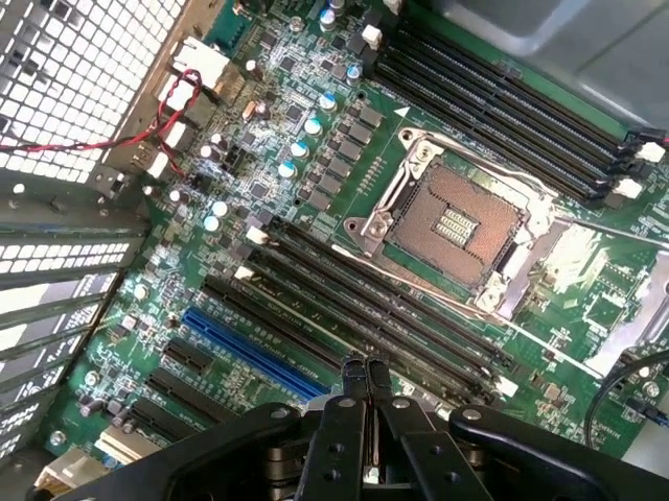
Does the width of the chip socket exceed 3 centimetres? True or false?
True.
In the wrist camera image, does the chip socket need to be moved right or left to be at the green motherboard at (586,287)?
right
